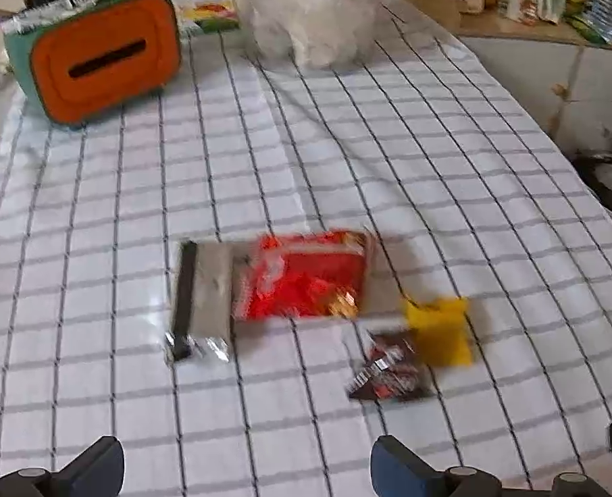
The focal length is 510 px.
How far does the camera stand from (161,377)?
35.0 cm

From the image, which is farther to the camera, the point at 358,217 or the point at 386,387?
the point at 358,217

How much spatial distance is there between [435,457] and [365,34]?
1.764 feet

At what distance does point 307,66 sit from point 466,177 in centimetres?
27.2

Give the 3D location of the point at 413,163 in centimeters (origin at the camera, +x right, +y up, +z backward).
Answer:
(11.5, 9.3, -52.9)

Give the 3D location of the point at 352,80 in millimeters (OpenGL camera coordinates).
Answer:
(65, 224, -648)

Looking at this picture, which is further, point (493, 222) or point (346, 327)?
point (493, 222)

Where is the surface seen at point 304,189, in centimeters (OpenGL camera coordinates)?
(0.0, 5.8, -49.2)

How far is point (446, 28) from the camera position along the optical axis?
0.763 meters

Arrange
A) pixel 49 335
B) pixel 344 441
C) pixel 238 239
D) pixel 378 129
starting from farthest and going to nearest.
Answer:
pixel 378 129 > pixel 238 239 > pixel 49 335 > pixel 344 441

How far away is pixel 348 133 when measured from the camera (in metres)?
0.562

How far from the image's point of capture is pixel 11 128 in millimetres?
570

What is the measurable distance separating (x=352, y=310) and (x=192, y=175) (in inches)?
9.40

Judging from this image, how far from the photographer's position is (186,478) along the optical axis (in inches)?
11.82

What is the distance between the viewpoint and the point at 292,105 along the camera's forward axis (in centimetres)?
59.5

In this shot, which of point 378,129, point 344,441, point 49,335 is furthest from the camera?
point 378,129

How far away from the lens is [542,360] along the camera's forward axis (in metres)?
0.370

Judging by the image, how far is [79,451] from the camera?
0.309 meters

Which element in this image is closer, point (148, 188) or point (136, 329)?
point (136, 329)

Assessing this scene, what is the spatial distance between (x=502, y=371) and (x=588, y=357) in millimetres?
88

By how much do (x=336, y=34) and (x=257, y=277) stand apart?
0.381m

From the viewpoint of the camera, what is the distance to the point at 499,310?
1.318 ft

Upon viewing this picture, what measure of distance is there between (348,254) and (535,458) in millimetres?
209
